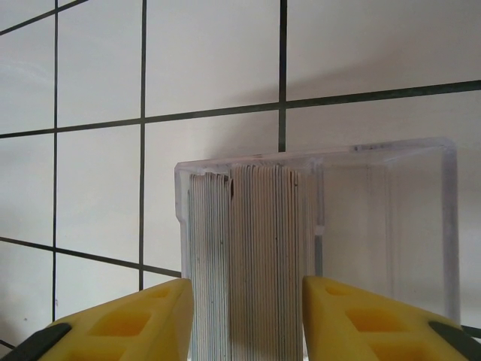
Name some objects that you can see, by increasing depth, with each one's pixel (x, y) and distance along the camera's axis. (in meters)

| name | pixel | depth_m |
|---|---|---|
| white card stack | [251, 229] | 0.096 |
| clear plastic box | [381, 218] | 0.135 |

